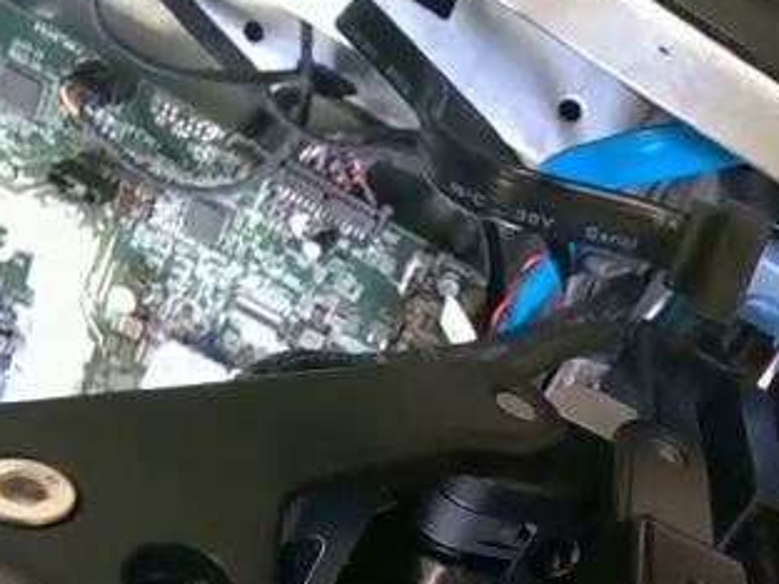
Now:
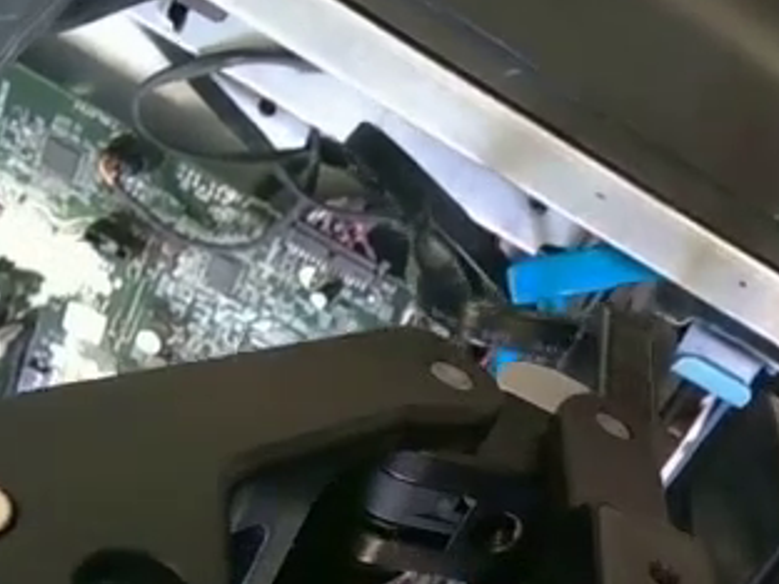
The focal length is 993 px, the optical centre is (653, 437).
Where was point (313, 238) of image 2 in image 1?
[306, 179]
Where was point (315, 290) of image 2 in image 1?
[308, 240]
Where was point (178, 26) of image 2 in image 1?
out of view
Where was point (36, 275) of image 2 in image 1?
out of view
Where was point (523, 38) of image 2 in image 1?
out of view
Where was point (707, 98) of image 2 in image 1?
out of view
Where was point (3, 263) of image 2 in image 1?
out of view
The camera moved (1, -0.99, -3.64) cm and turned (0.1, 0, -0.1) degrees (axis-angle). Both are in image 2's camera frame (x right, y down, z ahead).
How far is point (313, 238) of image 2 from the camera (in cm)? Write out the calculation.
Same point in image 1: (306, 179)
Lens distortion: small
Without the rotation = (306, 179) rotated by (-0.1, 0, 0.1) degrees = (307, 180)
Disparity in y = 180 − 238 = -58 px
Pixels from centre = 180 − 437 = -257 px
Depth = (focal length × move down − pixels from centre × move ahead) / disparity = (993 × (-0.99) − (-257) × (-3.64)) / (-58) = (-983.07 − 935.48) / (-58) = -1918.55 / (-58) = 33.1 cm
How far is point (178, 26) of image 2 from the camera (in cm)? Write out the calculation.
Same point in image 1: out of view, so can't triangulate
Depth ≈ 22.4 cm
